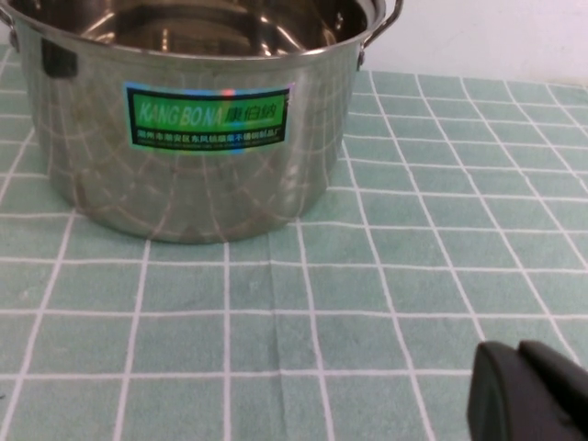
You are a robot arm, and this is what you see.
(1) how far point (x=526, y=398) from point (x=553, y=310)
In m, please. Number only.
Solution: 0.291
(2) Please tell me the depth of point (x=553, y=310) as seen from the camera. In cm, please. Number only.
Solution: 35.3
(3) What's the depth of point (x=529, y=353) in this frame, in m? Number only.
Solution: 0.108
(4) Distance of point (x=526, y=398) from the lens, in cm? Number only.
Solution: 9.1
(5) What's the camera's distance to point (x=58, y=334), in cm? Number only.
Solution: 29.3
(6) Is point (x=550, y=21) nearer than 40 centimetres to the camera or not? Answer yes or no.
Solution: No
